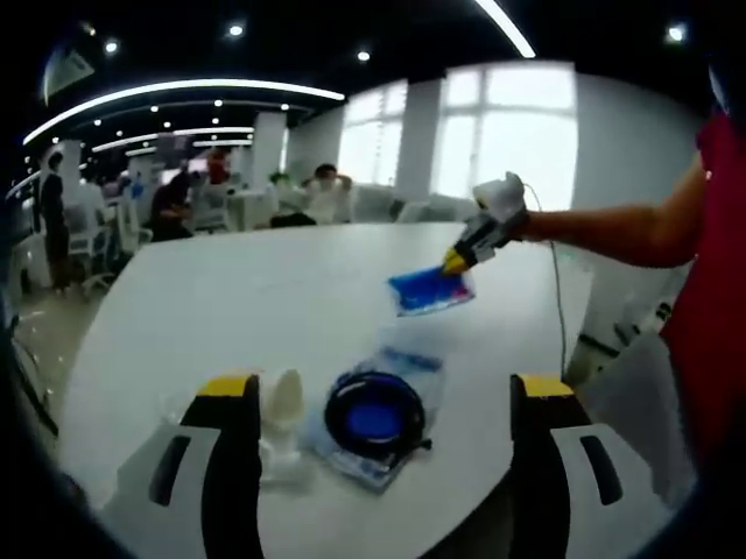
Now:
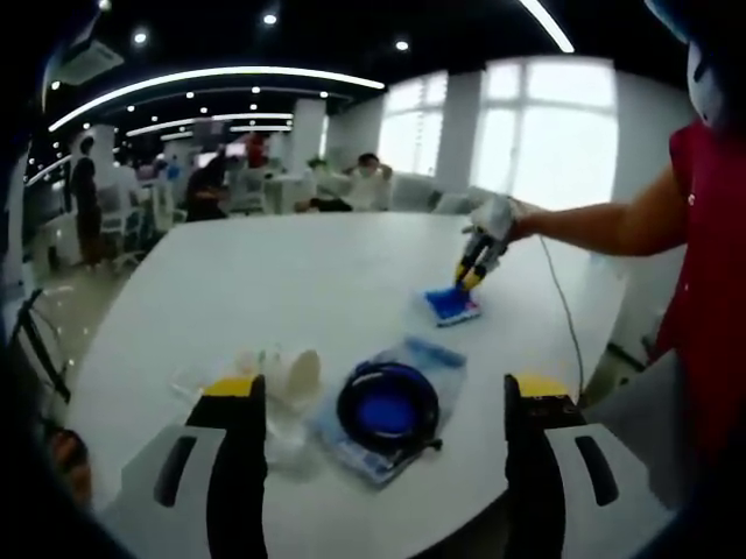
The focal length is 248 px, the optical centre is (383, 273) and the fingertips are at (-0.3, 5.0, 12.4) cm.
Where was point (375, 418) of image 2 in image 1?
[364, 426]
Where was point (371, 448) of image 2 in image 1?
[364, 455]
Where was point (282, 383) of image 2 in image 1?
[267, 404]
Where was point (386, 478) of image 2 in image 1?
[384, 481]
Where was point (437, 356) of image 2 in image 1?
[415, 362]
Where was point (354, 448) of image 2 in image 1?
[348, 457]
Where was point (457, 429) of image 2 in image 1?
[443, 428]
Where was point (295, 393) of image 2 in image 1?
[280, 413]
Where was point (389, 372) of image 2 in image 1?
[371, 380]
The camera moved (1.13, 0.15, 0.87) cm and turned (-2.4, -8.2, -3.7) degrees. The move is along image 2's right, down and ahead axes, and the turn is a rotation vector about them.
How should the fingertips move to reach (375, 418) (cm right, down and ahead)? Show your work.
Match in image 1: (364, 426)
Lens distortion: too large to triangulate
Estimated depth: about 23.5 cm
Right of the camera: about -0.8 cm
Down from the camera: about 15.7 cm
Offset = (right, down, depth) - fingertips = (-0.8, 15.7, 23.5) - (-0.3, 5.0, 12.4) = (-0.5, 10.7, 11.1) cm
Is that point where the fingertips would close? no
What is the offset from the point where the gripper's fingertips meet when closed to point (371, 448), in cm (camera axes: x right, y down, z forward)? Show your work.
Match in image 1: (364, 455)
Lens distortion: too large to triangulate
Estimated depth: about 19.9 cm
Right of the camera: about -1.2 cm
Down from the camera: about 17.3 cm
Offset = (right, down, depth) - fingertips = (-1.2, 17.3, 19.9) - (-0.3, 5.0, 12.4) = (-0.9, 12.3, 7.5) cm
Is that point where the fingertips would close? no
